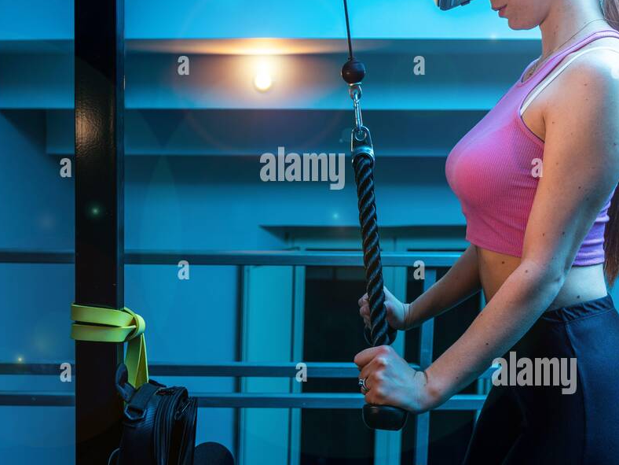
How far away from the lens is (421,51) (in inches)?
97.4

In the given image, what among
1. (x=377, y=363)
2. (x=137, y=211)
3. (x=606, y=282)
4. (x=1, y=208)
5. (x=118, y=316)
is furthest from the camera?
(x=137, y=211)

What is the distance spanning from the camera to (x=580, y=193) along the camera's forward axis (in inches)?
27.5

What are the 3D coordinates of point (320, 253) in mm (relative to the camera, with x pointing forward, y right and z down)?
(1780, 30, 60)

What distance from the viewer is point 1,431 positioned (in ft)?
10.7

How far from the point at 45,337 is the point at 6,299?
304 mm

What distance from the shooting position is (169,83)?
270 centimetres

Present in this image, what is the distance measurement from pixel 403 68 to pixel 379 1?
504 millimetres

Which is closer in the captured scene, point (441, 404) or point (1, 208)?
point (441, 404)

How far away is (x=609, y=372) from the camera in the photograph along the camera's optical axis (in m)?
0.80

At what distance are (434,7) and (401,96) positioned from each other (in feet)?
1.71

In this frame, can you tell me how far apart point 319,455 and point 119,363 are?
4144mm

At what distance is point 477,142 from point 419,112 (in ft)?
7.17

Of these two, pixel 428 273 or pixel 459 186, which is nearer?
pixel 459 186

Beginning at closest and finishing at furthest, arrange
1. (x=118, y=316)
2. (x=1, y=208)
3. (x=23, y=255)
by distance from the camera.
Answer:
(x=118, y=316), (x=23, y=255), (x=1, y=208)

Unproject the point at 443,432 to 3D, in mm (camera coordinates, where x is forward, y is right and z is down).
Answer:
(5008, 1057, 1574)

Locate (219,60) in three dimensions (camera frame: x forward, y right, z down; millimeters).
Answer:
(2636, -386, -735)

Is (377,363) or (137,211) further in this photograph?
(137,211)

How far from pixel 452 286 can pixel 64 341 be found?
290cm

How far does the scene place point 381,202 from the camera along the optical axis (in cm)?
349

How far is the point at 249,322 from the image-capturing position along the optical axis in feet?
12.1

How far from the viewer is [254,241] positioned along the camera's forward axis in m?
3.50

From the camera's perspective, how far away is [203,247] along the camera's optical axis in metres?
3.45
